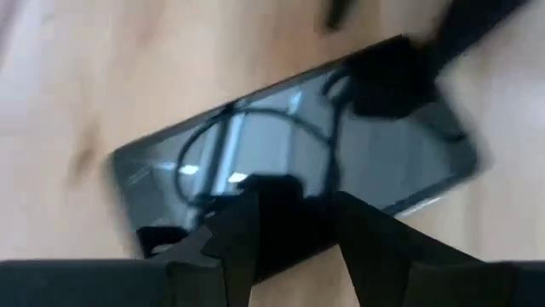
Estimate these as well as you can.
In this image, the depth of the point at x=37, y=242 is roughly 4.3 in.
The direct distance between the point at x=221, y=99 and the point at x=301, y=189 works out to 2.1 in.
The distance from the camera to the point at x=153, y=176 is 4.5 in.
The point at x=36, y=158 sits 4.5 in from the camera.
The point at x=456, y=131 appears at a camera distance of 4.9 in.
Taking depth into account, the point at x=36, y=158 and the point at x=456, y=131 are 7.3 in apart.
